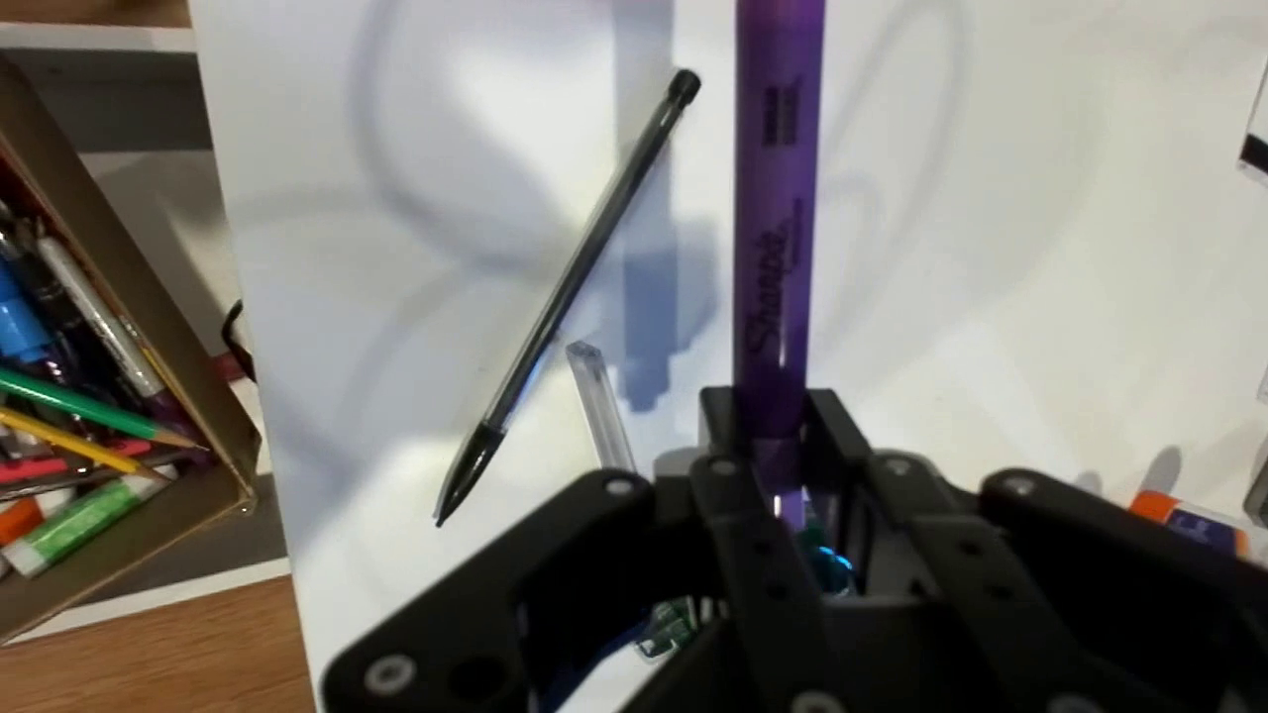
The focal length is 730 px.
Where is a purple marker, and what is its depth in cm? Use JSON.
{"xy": [778, 218], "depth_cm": 14.4}
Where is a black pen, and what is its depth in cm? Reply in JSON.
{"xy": [584, 258], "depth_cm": 20.5}
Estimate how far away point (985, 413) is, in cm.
30.5
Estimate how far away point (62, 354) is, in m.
0.35
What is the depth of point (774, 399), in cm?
15.9
